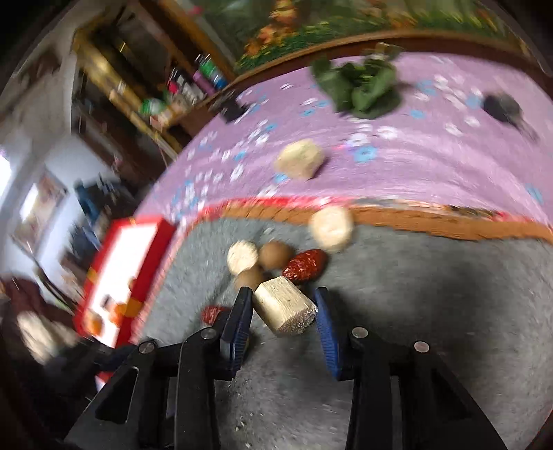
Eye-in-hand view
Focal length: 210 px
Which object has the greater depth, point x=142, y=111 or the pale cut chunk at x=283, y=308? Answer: point x=142, y=111
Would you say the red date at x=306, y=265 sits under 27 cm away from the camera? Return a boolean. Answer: true
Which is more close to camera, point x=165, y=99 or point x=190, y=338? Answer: point x=190, y=338
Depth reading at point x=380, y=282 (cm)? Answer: roughly 11.6 cm
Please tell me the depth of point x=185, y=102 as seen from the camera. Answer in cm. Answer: roughly 139.0 cm
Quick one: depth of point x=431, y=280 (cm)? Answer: roughly 10.0 cm
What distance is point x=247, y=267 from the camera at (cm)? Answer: roughly 15.3 cm
